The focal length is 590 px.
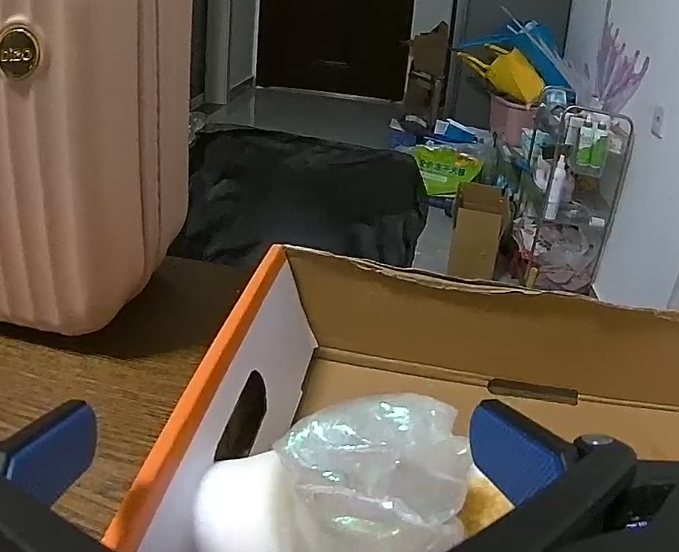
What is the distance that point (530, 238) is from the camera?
6.388ft

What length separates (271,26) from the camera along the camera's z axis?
4309 millimetres

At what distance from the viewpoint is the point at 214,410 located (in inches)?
8.51

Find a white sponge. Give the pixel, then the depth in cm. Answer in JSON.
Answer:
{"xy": [241, 511], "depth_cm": 17.9}

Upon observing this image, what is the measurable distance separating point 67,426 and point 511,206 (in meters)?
2.179

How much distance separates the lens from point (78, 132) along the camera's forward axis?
10.09 inches

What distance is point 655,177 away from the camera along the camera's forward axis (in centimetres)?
150.9

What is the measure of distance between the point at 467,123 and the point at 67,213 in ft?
8.848

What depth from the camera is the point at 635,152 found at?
5.439 ft

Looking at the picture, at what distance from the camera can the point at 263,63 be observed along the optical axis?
4.465 meters

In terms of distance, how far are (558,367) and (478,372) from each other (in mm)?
48

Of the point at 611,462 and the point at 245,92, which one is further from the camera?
the point at 245,92

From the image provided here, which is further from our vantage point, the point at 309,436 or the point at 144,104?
the point at 144,104

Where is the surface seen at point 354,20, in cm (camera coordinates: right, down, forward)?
(13.9, -195.2, 422.9)

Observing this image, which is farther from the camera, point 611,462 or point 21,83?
point 21,83

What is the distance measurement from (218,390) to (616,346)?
0.231m

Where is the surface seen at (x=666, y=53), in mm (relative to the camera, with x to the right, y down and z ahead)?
(972, -635, 1439)

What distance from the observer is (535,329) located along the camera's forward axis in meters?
0.322

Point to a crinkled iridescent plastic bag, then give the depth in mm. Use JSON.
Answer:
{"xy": [375, 468], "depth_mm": 157}
